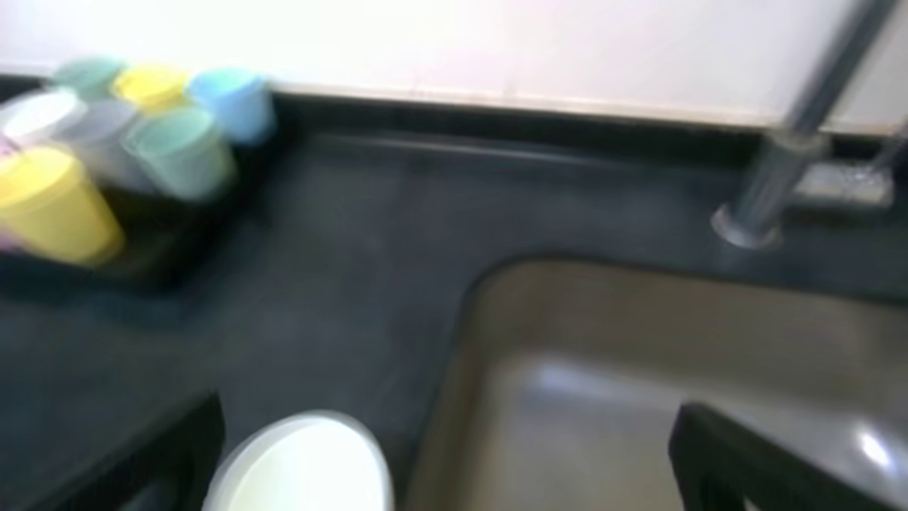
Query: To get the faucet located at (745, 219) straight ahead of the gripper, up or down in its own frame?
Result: down
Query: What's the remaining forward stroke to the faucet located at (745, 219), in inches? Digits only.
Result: 10.7
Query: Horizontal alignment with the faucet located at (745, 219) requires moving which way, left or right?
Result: right
